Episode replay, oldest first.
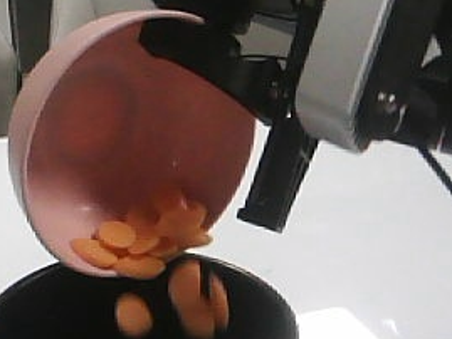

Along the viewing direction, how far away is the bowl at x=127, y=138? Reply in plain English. The camera is separated from the bowl at x=127, y=138 by 44 cm.
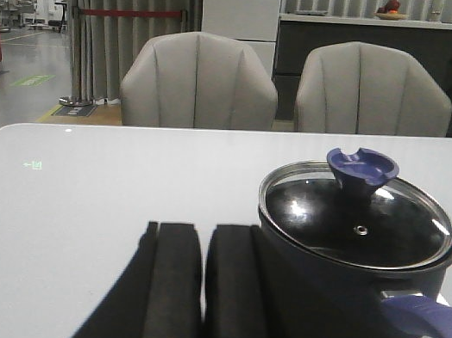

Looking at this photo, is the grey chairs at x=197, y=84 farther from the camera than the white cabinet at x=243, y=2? No.
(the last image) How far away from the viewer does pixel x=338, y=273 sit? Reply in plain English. Seen from the camera, pixel x=338, y=273 lies at a depth of 32 cm.
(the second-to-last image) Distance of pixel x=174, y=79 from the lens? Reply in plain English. Along the camera's viewing axis, pixel x=174, y=79 is 43 cm out.
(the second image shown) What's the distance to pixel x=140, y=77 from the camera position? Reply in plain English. The camera's distance to pixel x=140, y=77 comes out to 124 cm.
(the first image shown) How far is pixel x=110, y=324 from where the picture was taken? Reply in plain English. Pixel x=110, y=324 has a depth from the camera of 51 cm.
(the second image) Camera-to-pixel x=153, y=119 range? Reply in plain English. From the lens, pixel x=153, y=119 is about 129 cm away.
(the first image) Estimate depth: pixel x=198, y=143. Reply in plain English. Along the camera's viewing axis, pixel x=198, y=143 is 44 cm out.
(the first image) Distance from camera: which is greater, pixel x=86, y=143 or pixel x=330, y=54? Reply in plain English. For pixel x=86, y=143 versus pixel x=330, y=54, the deeper object is pixel x=86, y=143.
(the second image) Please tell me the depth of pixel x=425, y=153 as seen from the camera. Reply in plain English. Pixel x=425, y=153 is at a depth of 86 cm.
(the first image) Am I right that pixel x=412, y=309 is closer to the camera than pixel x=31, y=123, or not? No.
